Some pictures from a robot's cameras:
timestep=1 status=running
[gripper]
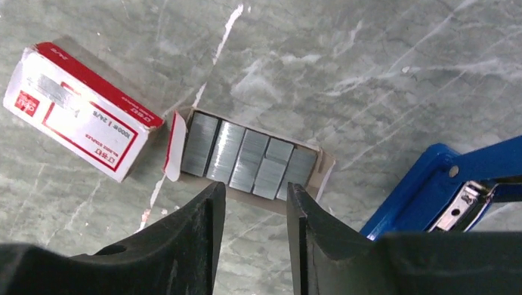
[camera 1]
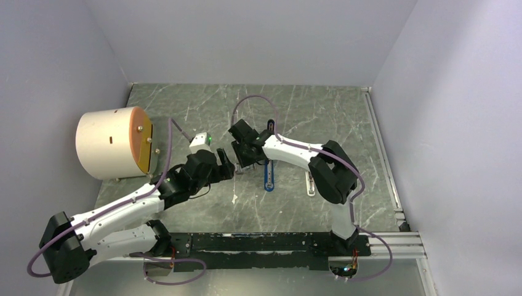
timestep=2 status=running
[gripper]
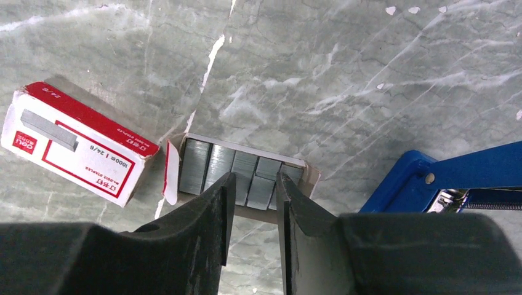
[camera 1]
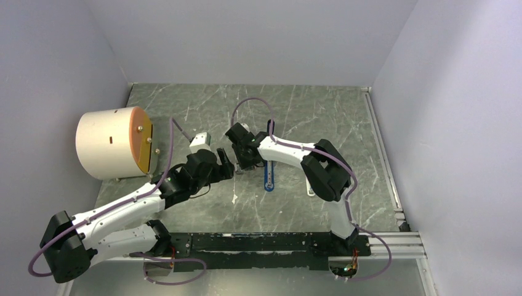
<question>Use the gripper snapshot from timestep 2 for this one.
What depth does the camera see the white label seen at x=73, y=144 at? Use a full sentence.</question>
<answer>In camera coordinates, the white label seen at x=73, y=144 has a depth of 13.6cm.</answer>
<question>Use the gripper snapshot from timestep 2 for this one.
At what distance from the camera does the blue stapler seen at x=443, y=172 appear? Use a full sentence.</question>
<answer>The z-distance from the camera to the blue stapler seen at x=443, y=172 is 12.9cm.</answer>
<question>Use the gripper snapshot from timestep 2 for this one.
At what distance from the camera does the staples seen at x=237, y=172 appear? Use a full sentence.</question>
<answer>The staples seen at x=237, y=172 has a depth from the camera of 15.4cm.</answer>
